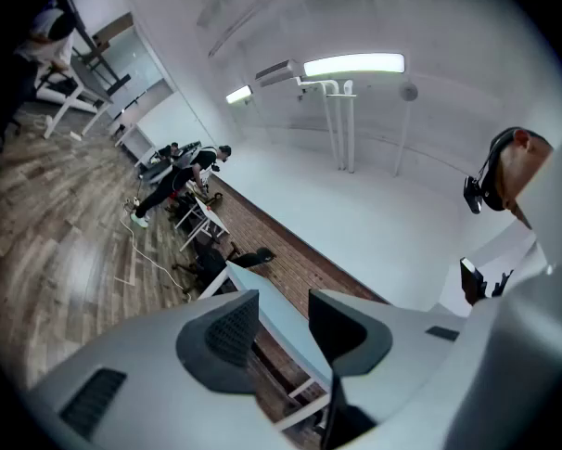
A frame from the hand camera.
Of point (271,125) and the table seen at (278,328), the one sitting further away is point (271,125).
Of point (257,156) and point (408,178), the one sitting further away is point (257,156).
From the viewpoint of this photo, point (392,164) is 1.65 m away.
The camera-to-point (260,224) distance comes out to 2.29 m.
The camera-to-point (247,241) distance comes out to 2.18 m.
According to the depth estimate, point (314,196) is 2.02 m from the camera.
